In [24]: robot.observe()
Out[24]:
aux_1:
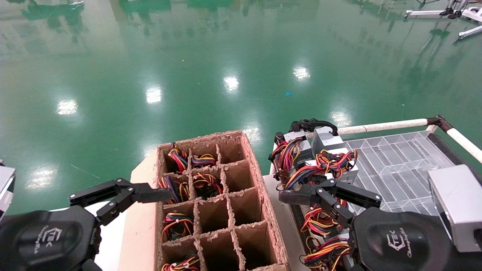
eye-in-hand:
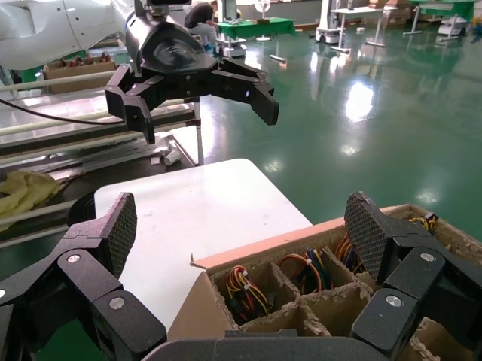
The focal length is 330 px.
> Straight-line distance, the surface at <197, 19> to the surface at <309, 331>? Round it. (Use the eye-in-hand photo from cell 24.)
~415 cm
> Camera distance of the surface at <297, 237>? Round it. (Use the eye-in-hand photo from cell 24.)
~49 cm
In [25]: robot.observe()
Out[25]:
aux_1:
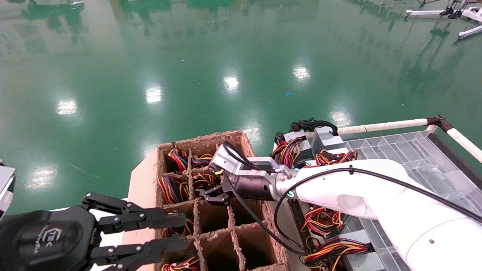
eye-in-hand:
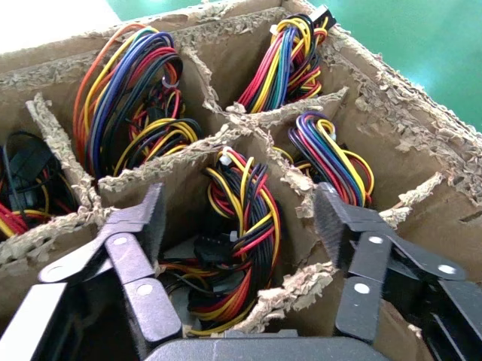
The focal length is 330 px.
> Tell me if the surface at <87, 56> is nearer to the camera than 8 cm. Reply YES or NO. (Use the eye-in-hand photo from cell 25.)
NO
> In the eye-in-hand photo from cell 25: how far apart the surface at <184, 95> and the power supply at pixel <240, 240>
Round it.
~9 cm
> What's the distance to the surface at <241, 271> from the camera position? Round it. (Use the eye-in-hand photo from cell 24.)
~44 cm
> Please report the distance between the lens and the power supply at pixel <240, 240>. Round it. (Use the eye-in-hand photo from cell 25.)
~17 cm
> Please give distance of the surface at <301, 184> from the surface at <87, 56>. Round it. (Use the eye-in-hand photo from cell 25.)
~13 cm
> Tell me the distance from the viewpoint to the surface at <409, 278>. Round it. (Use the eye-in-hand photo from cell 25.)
~10 cm
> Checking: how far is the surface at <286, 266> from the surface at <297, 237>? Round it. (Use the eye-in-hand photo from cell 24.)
~5 cm
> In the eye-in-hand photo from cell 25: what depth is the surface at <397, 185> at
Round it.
~21 cm
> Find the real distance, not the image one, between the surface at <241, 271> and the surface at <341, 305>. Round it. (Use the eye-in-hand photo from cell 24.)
~14 cm
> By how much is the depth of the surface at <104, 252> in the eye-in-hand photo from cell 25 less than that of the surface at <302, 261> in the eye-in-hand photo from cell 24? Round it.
36 cm
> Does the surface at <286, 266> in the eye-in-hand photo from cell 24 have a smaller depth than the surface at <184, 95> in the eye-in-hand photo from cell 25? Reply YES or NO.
NO
